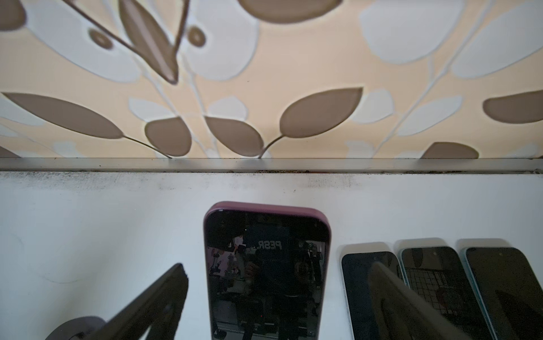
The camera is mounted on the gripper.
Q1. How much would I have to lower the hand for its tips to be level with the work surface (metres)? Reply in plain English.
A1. The tool tip's height over the work surface is 0.164 metres.

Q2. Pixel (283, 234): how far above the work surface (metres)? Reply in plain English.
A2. Pixel (283, 234) is 0.164 metres above the work surface.

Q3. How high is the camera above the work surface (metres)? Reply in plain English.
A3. The lens's height over the work surface is 0.271 metres.

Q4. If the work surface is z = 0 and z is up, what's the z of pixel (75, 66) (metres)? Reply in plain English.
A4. Measured up from the work surface, pixel (75, 66) is at 0.151 metres.

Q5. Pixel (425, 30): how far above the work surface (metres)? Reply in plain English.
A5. Pixel (425, 30) is 0.178 metres above the work surface.

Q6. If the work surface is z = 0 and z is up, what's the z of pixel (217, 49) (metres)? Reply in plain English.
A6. Pixel (217, 49) is 0.165 metres above the work surface.

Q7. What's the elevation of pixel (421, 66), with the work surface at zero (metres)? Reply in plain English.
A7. Relative to the work surface, the height of pixel (421, 66) is 0.145 metres.

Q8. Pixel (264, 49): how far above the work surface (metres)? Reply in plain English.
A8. Measured up from the work surface, pixel (264, 49) is at 0.164 metres.

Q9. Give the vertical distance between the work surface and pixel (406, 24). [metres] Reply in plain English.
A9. Measured up from the work surface, pixel (406, 24) is at 0.183 metres.

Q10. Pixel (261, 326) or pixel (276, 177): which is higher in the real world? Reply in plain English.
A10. Of pixel (261, 326) and pixel (276, 177), pixel (261, 326) is higher.

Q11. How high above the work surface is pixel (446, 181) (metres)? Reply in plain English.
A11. Measured up from the work surface, pixel (446, 181) is at 0.000 metres.

